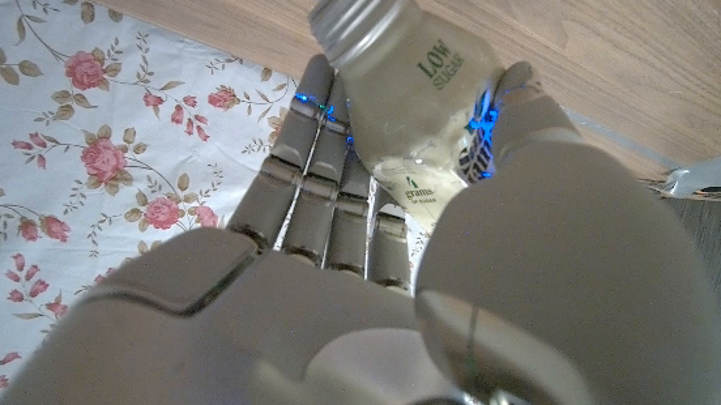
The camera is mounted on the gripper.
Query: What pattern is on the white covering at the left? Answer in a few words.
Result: Pink flowers with brownish leaves
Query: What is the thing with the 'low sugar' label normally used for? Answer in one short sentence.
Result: It is normally used to hold a drink.
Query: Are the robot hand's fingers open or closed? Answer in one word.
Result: Closed
Query: Which is the more faraway one, the spot at (225, 82) or the bottle at (404, 84)?
Result: the spot at (225, 82)
Query: Out of the spot at (537, 46) and the spot at (52, 62), which one is the farther away?
Result: the spot at (52, 62)
